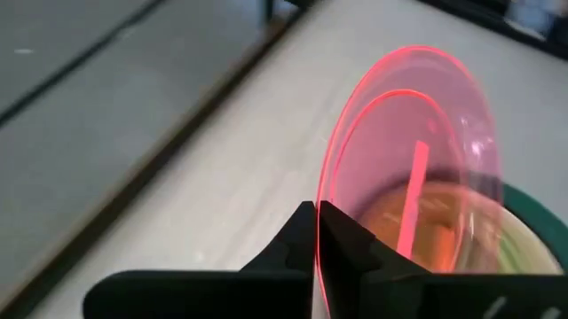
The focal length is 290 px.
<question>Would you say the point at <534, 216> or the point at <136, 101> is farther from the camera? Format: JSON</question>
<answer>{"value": "point at <136, 101>"}</answer>
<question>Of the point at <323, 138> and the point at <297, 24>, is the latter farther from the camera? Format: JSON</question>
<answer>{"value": true}</answer>
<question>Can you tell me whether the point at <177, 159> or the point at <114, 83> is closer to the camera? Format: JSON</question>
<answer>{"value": "point at <177, 159>"}</answer>
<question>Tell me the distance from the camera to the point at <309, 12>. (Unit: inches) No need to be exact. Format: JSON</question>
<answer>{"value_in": 17}</answer>
